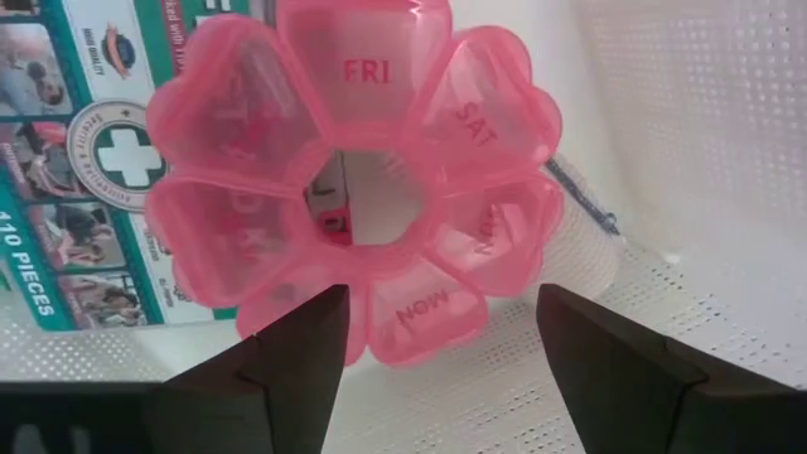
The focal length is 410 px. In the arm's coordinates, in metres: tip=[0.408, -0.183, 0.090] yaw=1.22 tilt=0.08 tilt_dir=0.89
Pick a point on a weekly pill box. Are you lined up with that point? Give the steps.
Weekly pill box: pixel (357, 183)
Going straight down, the gripper lands at: (431, 259)
Gap right in the picture ≈ -0.024 m
Gap up in the picture ≈ 0.016 m
Picture right, in the arm's axes = (cos(yaw), sin(yaw)) = (cos(1.22), sin(1.22)) = (0.344, 0.939)
Picture up, in the arm's axes = (-sin(yaw), cos(yaw)) = (-0.939, 0.344)
Move = gap right × picture right + gap up × picture up = -0.024 × (0.344, 0.939) + 0.016 × (-0.939, 0.344) = (-0.023, -0.017) m
Goal = tip + move = (0.408, -0.183) + (-0.023, -0.017) = (0.385, -0.200) m
Length of the move = √((-0.023)² + (-0.017)²) = 0.029 m
Lined up (within 0.02 m)? 0.029 ≥ 0.02, so no
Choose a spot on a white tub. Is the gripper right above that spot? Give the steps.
White tub: pixel (706, 139)
Going straight down, the gripper lands at: (431, 259)
Gap right in the picture ≈ 0.110 m
Gap up in the picture ≈ 0.032 m
Picture right, in the arm's axes = (cos(yaw), sin(yaw)) = (cos(1.22), sin(1.22)) = (0.344, 0.939)
Picture up, in the arm's axes = (-sin(yaw), cos(yaw)) = (-0.939, 0.344)
Move = gap right × picture right + gap up × picture up = 0.110 × (0.344, 0.939) + 0.032 × (-0.939, 0.344) = (0.008, 0.114) m
Goal = tip + move = (0.408, -0.183) + (0.008, 0.114) = (0.416, -0.069) m
Length of the move = √(0.008² + 0.114²) = 0.114 m
Lined up (within 0.02 m)? 0.114 ≥ 0.02, so no
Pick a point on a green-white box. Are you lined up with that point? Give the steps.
Green-white box: pixel (87, 189)
Going straight down, the gripper lands at: (431, 259)
Gap right in the picture ≈ -0.112 m
Gap up in the picture ≈ 0.020 m
Picture right, in the arm's axes = (cos(yaw), sin(yaw)) = (cos(1.22), sin(1.22)) = (0.344, 0.939)
Picture up, in the arm's axes = (-sin(yaw), cos(yaw)) = (-0.939, 0.344)
Move = gap right × picture right + gap up × picture up = -0.112 × (0.344, 0.939) + 0.020 × (-0.939, 0.344) = (-0.057, -0.098) m
Goal = tip + move = (0.408, -0.183) + (-0.057, -0.098) = (0.351, -0.281) m
Length of the move = √((-0.057)² + (-0.098)²) = 0.113 m
Lined up (within 0.02 m)? 0.113 ≥ 0.02, so no
